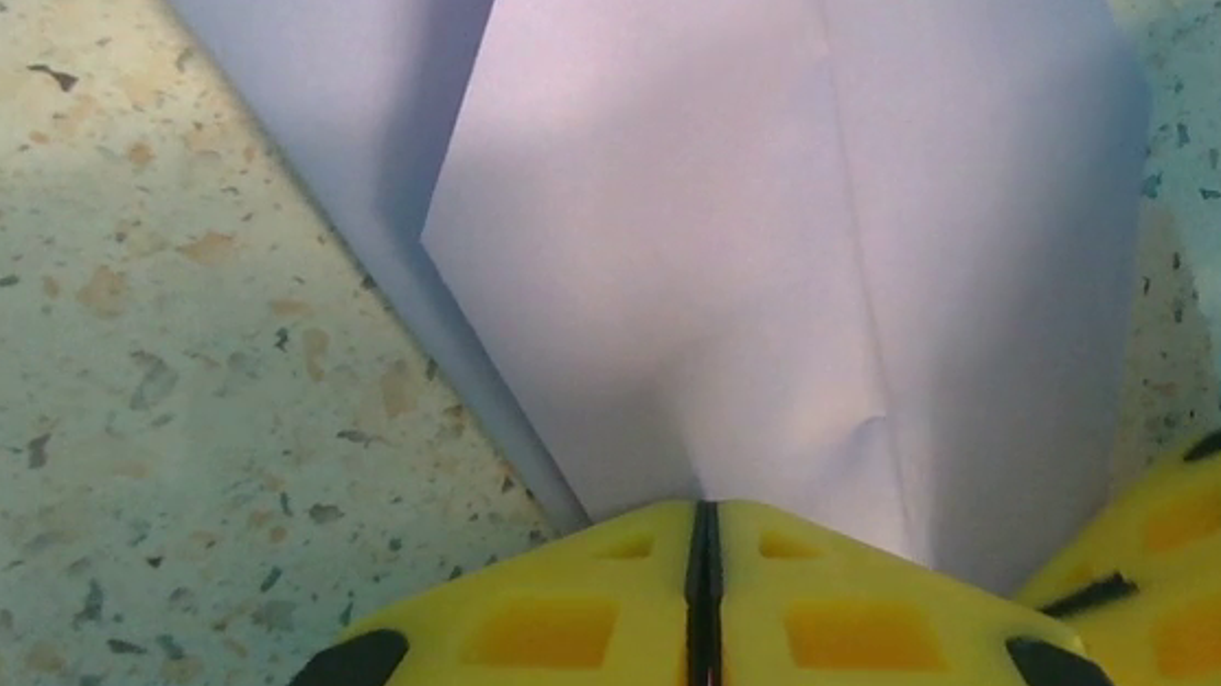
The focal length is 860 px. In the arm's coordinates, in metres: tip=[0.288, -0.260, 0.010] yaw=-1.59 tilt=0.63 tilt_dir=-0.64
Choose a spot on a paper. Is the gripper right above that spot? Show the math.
Paper: at (777, 231)
Where the gripper would land: (697, 539)
Offset right in the image: about 0.009 m
Offset up in the image: about 0.034 m
Image right, in the arm's axes = (cos(yaw), sin(yaw)) = (cos(-1.59), sin(-1.59)) = (-0.019, -1.000)
Image up, in the arm's axes = (-sin(yaw), cos(yaw)) = (1.000, -0.019)
Move = offset right * image right + offset up * image up = 0.009 * (-0.019, -1.000) + 0.034 * (1.000, -0.019) = (0.034, -0.010) m
New position = tip + move = (0.288, -0.260) + (0.034, -0.010) = (0.322, -0.270) m
Length of the move = sqrt(0.034^2 + (-0.010)^2) = 0.035 m
Lined up (within 0.02 m)? 0.035 >= 0.02, so no
